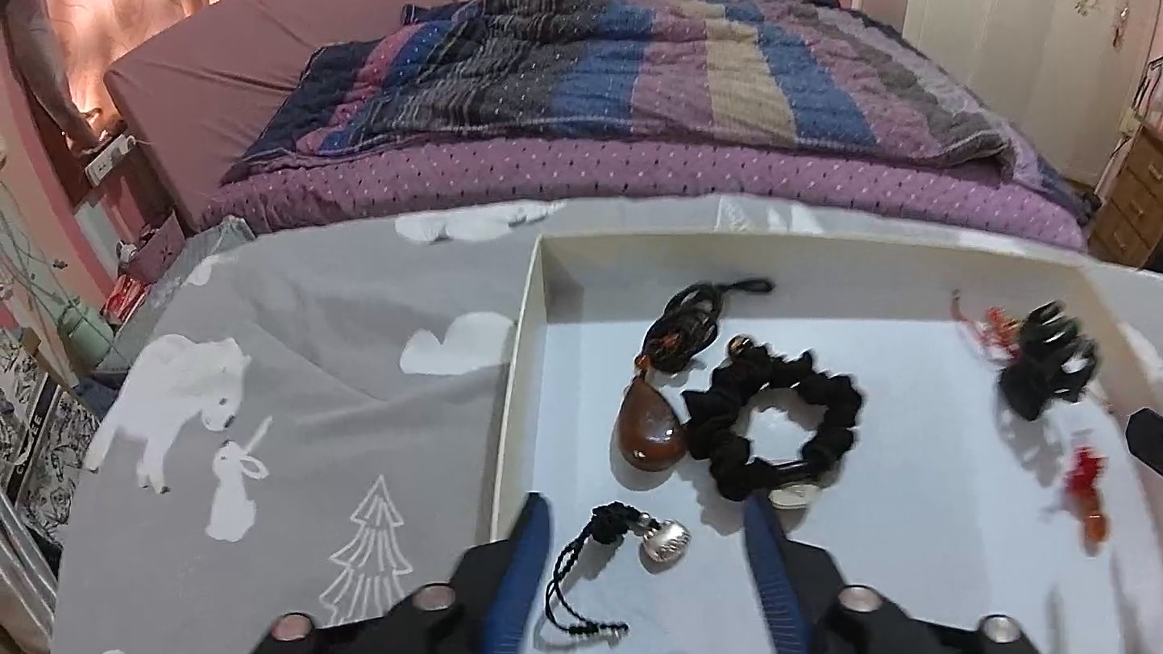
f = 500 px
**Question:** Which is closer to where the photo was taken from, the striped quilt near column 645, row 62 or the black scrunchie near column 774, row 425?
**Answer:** the black scrunchie

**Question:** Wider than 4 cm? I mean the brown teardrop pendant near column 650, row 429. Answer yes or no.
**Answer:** no

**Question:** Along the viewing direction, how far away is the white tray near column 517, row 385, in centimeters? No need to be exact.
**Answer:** approx. 17 cm

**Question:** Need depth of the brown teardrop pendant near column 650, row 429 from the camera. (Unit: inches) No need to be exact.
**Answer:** approx. 7 in

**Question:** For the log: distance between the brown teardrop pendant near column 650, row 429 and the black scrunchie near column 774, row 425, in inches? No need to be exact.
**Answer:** approx. 2 in

